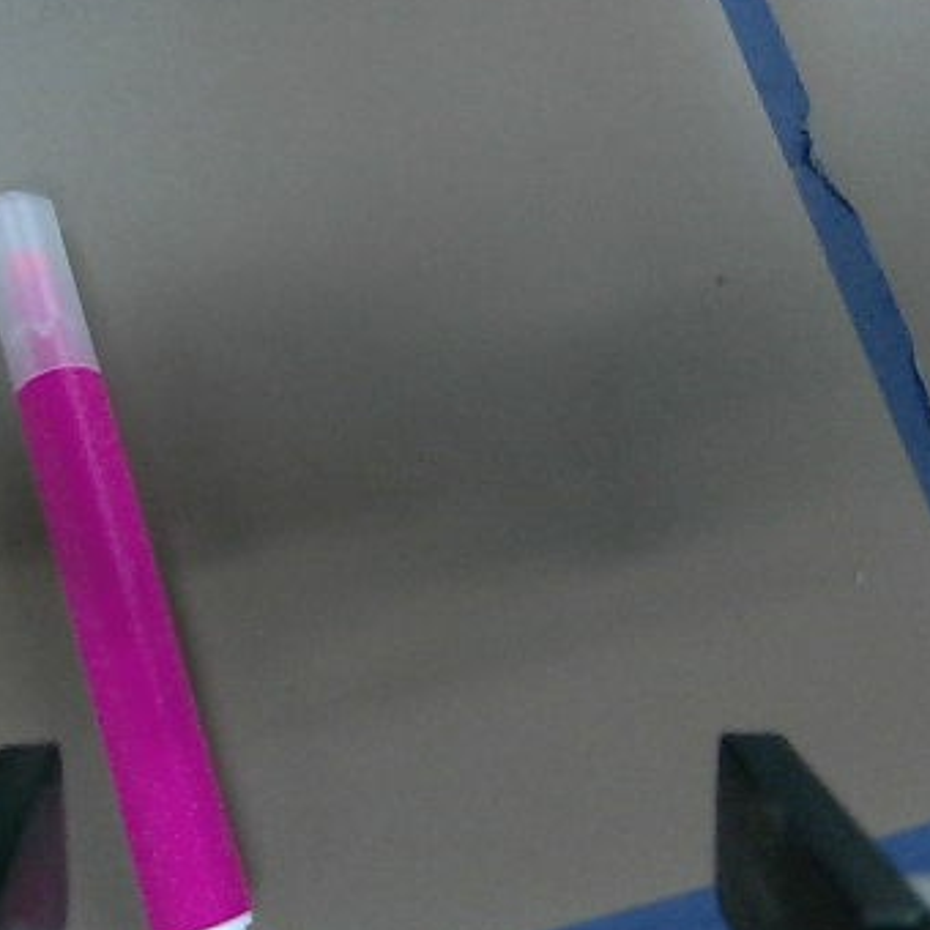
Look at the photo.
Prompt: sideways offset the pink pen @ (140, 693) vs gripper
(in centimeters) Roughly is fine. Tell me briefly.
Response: Roughly 4 cm left.

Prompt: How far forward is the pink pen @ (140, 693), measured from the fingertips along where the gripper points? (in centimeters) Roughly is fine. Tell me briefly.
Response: That'd be 4 cm.

